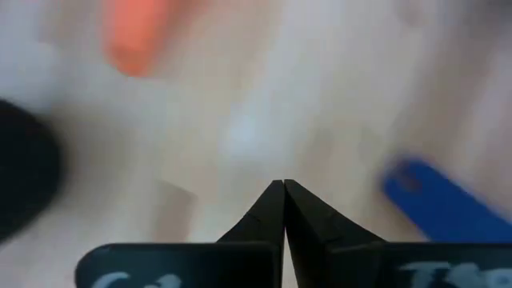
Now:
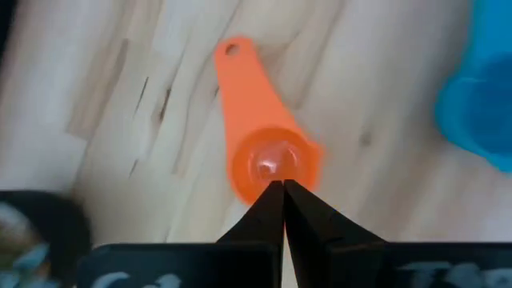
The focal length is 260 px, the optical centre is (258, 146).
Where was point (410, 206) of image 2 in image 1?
[464, 86]
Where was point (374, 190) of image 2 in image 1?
[416, 69]
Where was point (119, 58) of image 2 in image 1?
out of view
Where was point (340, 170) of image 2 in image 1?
[369, 48]
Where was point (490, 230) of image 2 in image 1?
out of view
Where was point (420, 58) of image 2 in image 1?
out of view
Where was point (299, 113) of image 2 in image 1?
out of view
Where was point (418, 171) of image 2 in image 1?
[472, 39]
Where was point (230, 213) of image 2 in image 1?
[235, 118]
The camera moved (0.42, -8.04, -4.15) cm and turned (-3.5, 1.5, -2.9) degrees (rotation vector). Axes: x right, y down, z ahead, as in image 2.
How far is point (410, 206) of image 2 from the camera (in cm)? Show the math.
Same point in image 1: (464, 86)
Lens distortion: small
Corrected for the turn = (464, 86) rotated by (3.5, -1.5, 2.9) degrees = (459, 81)
Parallax in y = 81 − 206 = -125 px
Pixels from centre = 81 − 146 = -65 px
Depth = (focal length × move down − pixels from centre × move ahead) ÷ parallax = (260 × (-8.04) − (-65) × (-4.15)) ÷ (-125) = (-2090.4 − 269.75) ÷ (-125) = -2360.15 ÷ (-125) = 18.9 cm
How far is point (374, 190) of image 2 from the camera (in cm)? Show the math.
Same point in image 1: (416, 69)
Lens distortion: small
Corrected for the turn = (416, 69) rotated by (3.5, -1.5, 2.9) degrees = (414, 61)
Parallax in y = 61 − 190 = -129 px
Pixels from centre = 61 − 146 = -85 px
Depth = (focal length × move down − pixels from centre × move ahead) ÷ parallax = (260 × (-8.04) − (-85) × (-4.15)) ÷ (-129) = (-2090.4 − 352.75) ÷ (-129) = -2443.15 ÷ (-129) = 18.9 cm
